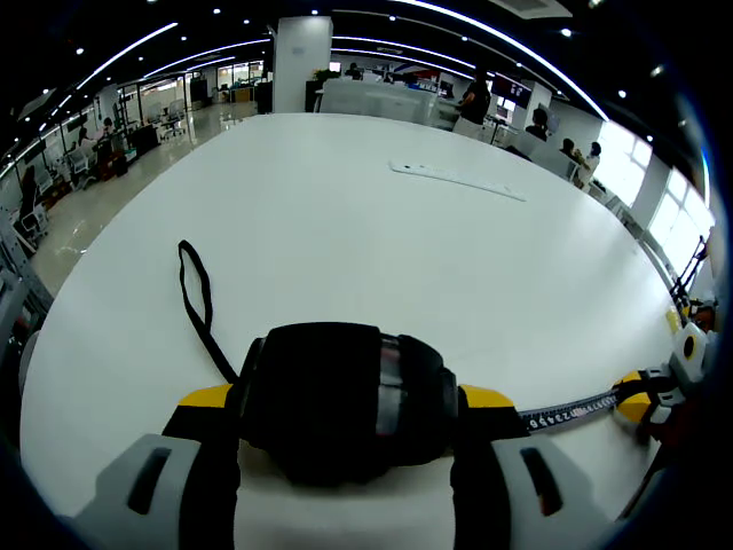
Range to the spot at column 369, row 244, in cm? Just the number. 22.5
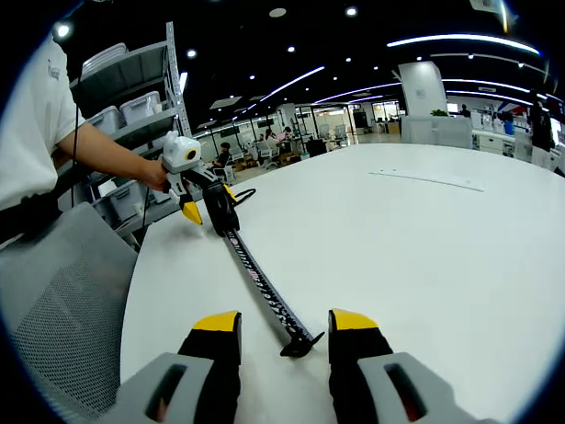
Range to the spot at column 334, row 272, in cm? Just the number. 18.0
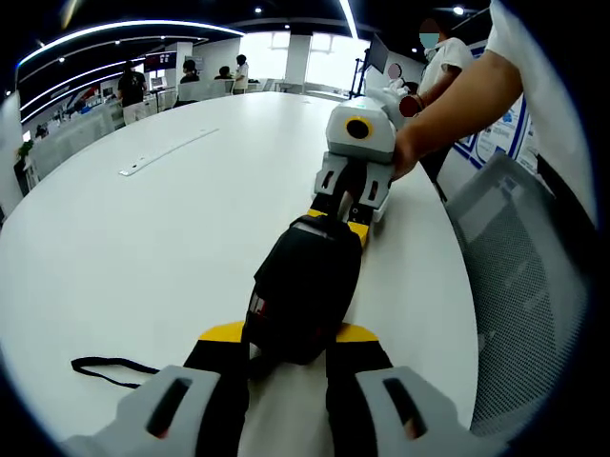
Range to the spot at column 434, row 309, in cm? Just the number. 16.1
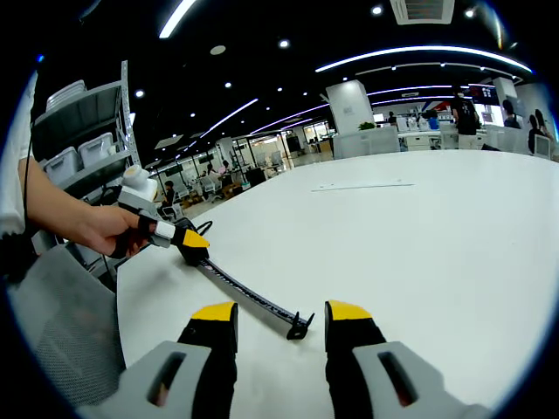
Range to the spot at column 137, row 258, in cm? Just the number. 44.9
